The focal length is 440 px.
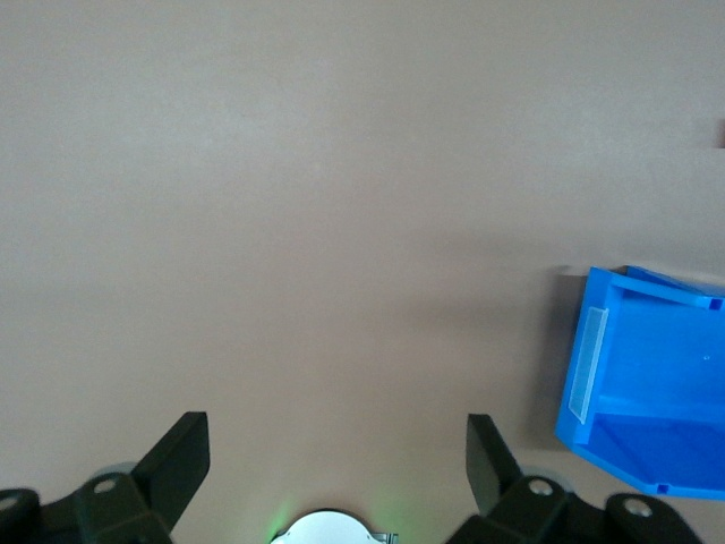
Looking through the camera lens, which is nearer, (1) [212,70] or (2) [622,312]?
(1) [212,70]

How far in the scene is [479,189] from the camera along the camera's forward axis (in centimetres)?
56.5

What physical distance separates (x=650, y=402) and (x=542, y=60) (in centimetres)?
49.1

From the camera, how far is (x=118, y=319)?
2.006 ft

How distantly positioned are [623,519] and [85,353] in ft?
2.30

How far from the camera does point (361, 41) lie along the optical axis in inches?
20.98

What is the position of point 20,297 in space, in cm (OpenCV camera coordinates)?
(-48.2, 2.9, 60.7)

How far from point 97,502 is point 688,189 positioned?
26.71 inches

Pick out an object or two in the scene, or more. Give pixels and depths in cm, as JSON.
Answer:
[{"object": "table", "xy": [337, 444], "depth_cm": 64.5}]

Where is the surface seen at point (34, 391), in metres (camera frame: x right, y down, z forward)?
(-0.485, 0.168, 0.637)

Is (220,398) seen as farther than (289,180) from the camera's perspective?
Yes

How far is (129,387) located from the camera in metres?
0.63

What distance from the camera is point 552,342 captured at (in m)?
0.60

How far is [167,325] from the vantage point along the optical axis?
0.61 m

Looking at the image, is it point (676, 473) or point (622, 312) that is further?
point (622, 312)

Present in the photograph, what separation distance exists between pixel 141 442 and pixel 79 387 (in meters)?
0.12

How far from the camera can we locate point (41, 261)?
1.957ft

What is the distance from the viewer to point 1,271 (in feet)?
1.97
